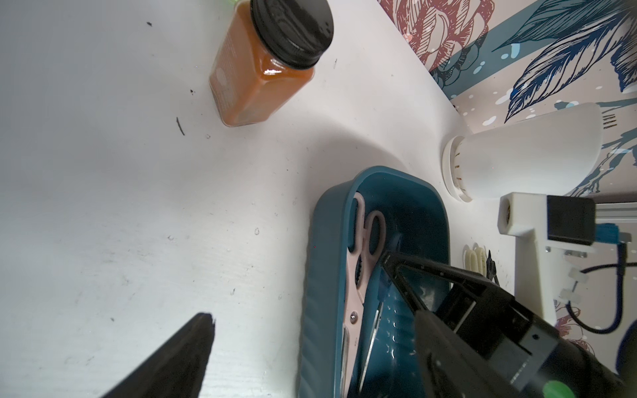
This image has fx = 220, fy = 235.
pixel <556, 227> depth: 14 centimetres
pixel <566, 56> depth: 38 centimetres
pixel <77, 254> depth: 13 centimetres
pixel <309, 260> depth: 22 centimetres
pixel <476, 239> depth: 46 centimetres
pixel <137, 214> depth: 15 centimetres
